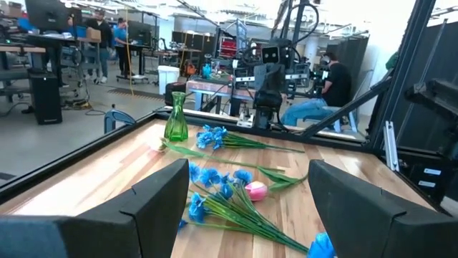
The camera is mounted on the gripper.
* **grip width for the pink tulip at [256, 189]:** 0.036 m
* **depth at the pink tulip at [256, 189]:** 0.401 m
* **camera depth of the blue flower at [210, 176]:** 0.412 m
